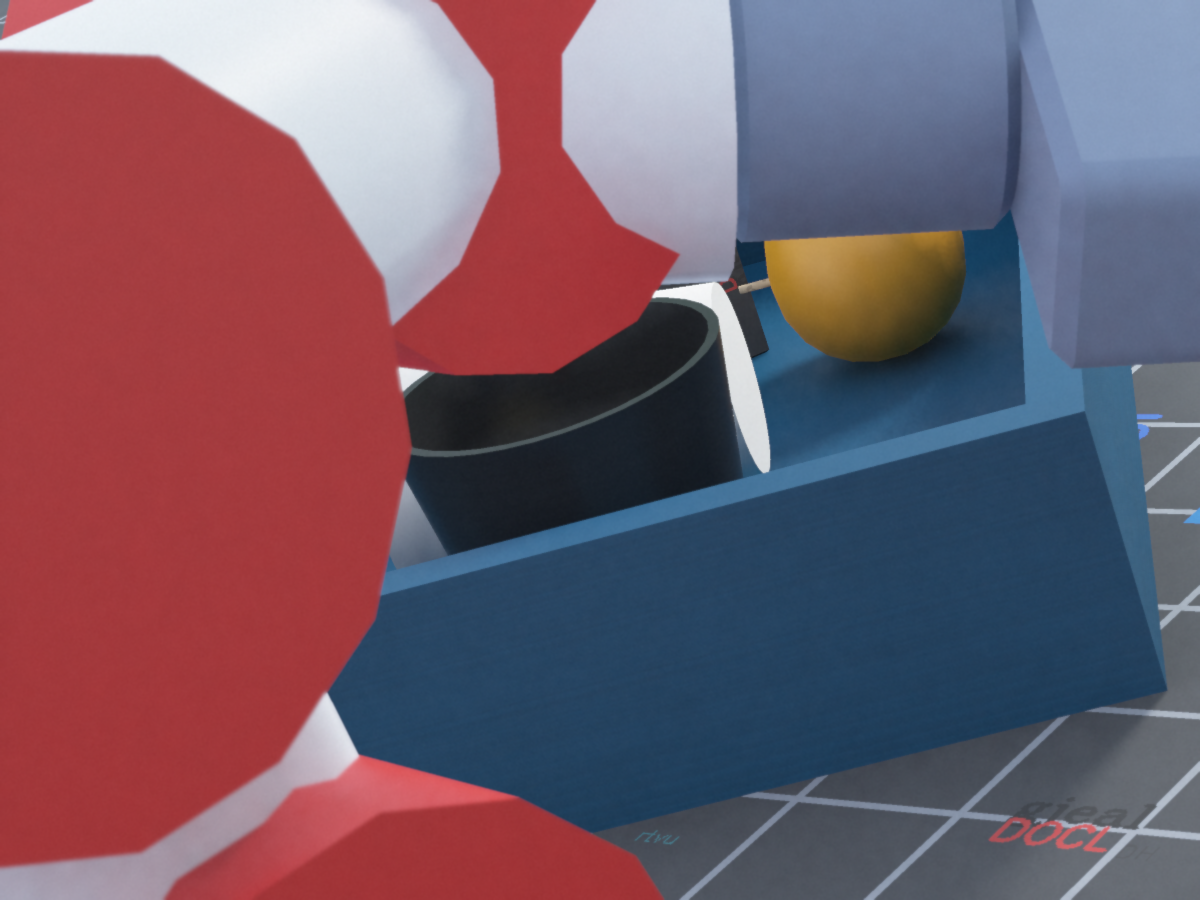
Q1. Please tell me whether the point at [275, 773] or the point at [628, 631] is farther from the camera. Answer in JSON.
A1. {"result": "point at [628, 631]"}

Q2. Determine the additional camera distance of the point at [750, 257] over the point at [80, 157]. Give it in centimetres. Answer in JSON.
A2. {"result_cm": 87.2}

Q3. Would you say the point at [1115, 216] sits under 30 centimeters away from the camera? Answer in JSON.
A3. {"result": false}

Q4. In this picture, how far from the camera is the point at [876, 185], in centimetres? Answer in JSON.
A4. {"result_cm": 73.3}

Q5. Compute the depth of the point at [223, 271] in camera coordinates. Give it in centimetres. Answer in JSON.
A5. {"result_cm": 46.7}

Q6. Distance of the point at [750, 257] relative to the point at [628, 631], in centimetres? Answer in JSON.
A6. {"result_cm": 38.9}

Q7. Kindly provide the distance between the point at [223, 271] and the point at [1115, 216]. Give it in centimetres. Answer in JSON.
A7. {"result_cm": 26.2}

